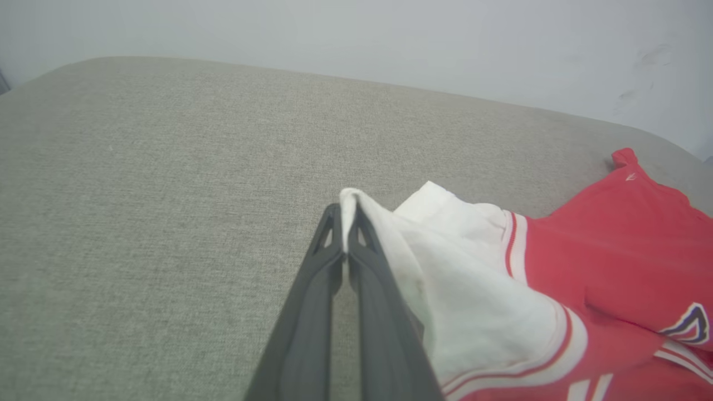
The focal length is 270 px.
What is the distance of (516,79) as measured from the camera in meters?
0.625

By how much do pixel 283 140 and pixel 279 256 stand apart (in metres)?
0.124

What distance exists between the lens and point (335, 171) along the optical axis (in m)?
0.233

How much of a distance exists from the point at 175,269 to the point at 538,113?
1.709 feet

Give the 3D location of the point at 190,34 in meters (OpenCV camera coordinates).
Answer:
(-0.330, -0.314, 0.525)

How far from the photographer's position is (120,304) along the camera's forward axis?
0.139 meters

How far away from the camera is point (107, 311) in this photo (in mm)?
136

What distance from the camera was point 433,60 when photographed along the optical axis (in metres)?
0.585

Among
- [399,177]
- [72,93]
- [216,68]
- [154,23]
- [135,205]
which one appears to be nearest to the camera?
[135,205]

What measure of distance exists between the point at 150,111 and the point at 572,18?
0.763 m

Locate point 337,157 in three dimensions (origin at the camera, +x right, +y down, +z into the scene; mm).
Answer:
(-17, -32, 248)

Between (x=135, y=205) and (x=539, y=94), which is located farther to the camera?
(x=539, y=94)

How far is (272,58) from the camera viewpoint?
1.849ft

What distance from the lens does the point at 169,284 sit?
0.150 m

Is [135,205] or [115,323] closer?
[115,323]

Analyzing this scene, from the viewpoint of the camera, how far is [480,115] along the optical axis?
1.244ft

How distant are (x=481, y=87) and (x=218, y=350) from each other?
69.8 centimetres
